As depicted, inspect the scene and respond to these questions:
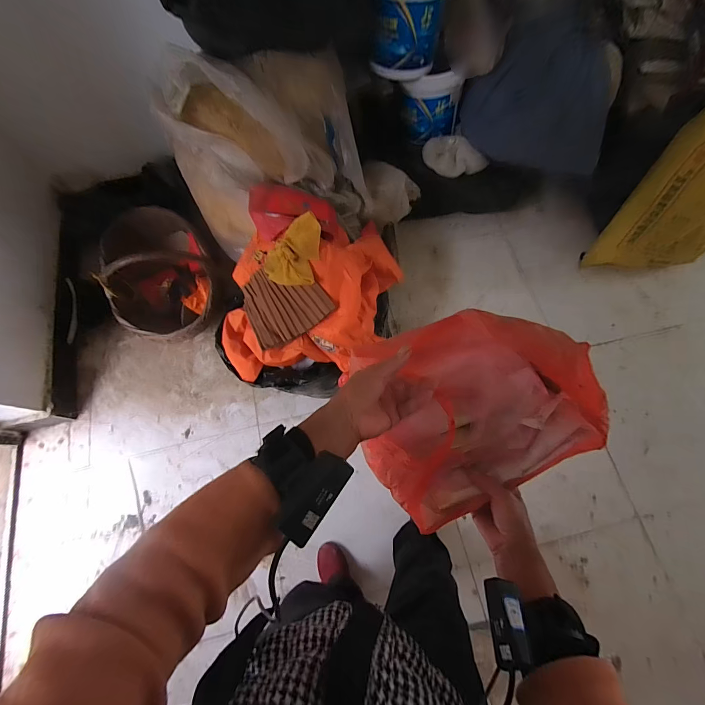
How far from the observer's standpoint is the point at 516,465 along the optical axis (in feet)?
1.461

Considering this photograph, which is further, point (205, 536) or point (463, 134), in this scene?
point (463, 134)

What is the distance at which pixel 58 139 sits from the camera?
132.2 cm

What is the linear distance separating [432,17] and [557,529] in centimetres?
156.3

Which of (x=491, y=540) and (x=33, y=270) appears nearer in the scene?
(x=491, y=540)

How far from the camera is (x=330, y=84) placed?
0.904 meters

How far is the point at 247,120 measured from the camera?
2.987 ft

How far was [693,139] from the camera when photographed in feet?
3.314

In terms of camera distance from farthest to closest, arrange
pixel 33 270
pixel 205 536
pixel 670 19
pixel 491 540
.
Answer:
pixel 33 270 > pixel 670 19 > pixel 491 540 > pixel 205 536

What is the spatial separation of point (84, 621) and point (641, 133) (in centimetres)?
172.9

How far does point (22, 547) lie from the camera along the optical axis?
989mm

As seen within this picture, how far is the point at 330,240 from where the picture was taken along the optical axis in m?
1.014

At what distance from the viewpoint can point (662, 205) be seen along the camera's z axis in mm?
1094

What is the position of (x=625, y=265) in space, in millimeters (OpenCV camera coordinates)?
(1036, -329, 1270)

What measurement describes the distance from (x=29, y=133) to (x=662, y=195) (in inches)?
86.49

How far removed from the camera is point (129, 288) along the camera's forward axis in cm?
114.5

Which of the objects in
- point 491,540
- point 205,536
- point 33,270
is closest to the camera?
point 205,536

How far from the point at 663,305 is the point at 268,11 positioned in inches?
64.37

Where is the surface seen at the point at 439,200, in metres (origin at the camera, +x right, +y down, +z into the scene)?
(0.345, -0.599, 1.325)

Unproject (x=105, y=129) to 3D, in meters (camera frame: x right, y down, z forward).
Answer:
(-1.087, -0.983, 1.477)

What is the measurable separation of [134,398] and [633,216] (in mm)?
1864

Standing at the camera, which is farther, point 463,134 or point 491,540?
point 463,134

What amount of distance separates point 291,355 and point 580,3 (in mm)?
1478
